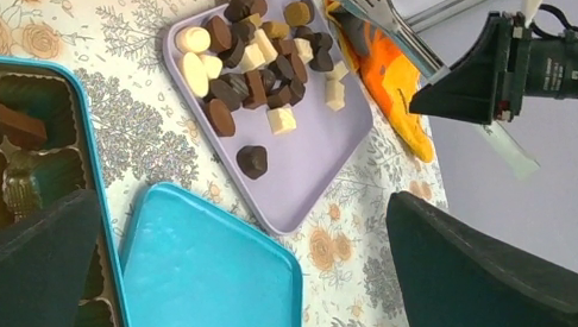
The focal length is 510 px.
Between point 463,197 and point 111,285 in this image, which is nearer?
point 111,285

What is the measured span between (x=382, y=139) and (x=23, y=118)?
0.529m

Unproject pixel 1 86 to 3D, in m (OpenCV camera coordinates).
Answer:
(-0.156, -0.042, 0.264)

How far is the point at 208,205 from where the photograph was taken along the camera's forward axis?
16.23 inches

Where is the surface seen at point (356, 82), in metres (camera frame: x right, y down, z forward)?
(0.090, -0.110, 0.698)

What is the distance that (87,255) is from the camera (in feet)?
0.455

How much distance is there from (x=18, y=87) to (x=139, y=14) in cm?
17.6

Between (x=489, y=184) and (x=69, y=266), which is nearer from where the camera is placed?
(x=69, y=266)

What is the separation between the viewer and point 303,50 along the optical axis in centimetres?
59.7

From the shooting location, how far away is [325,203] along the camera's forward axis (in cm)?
56.7

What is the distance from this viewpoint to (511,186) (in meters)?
0.869

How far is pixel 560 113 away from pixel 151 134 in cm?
70.5

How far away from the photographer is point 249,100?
0.491m

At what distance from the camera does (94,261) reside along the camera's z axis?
0.902ft

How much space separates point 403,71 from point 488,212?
0.938 ft

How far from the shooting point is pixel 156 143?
400 millimetres

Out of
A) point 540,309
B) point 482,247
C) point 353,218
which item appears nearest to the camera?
point 540,309

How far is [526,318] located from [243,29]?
1.508 ft

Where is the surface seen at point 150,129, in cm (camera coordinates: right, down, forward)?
(-11.0, -2.8, 39.9)

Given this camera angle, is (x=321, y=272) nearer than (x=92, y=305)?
No

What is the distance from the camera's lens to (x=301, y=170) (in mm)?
544

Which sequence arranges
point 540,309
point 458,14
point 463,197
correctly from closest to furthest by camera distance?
point 540,309 → point 463,197 → point 458,14

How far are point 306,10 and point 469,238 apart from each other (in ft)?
1.785
